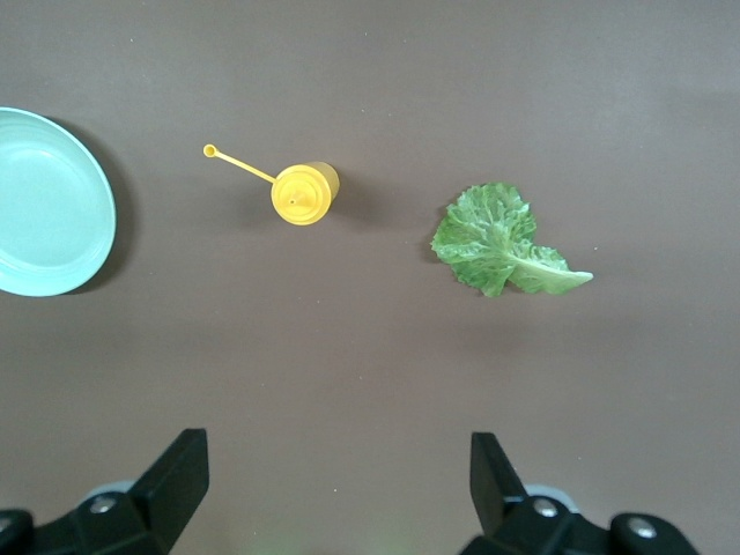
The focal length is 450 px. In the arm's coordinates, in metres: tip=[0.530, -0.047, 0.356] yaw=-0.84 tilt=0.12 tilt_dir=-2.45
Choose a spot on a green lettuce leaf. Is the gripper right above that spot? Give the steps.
Green lettuce leaf: at (483, 237)
Spot straight below the gripper: (361, 257)
Gap right in the picture: about 0.135 m
Gap up in the picture: about 0.024 m
Picture right, in the arm's axes = (cos(yaw), sin(yaw)) = (cos(-0.84), sin(-0.84)) = (0.667, -0.745)
Picture up, in the arm's axes = (-sin(yaw), cos(yaw)) = (0.745, 0.667)
Move = gap right * picture right + gap up * picture up = 0.135 * (0.667, -0.745) + 0.024 * (0.745, 0.667) = (0.108, -0.085) m
Target = tip + move = (0.530, -0.047) + (0.108, -0.085) = (0.638, -0.132) m
Length of the move = sqrt(0.108^2 + (-0.085)^2) = 0.137 m
Lined up (within 0.02 m)? 0.137 >= 0.02, so no
